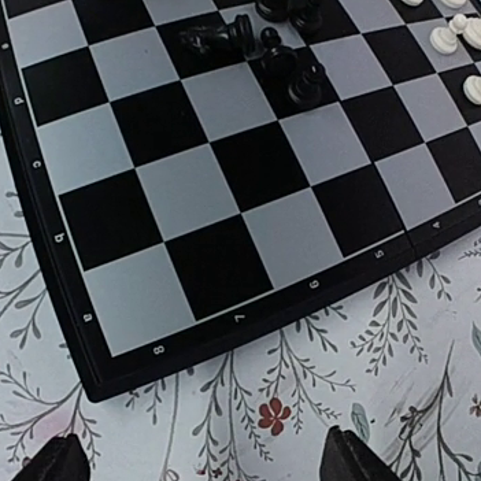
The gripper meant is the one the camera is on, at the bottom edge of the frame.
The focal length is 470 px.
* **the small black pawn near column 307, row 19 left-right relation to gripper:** Right.
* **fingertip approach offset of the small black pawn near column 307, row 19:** 15.9 centimeters.
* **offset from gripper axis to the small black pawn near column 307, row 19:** 5.2 centimeters to the right, then 8.6 centimeters up.
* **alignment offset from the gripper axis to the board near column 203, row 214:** 0.2 centimeters to the right, then 1.3 centimeters up.
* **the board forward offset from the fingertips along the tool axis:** 9.9 centimeters.
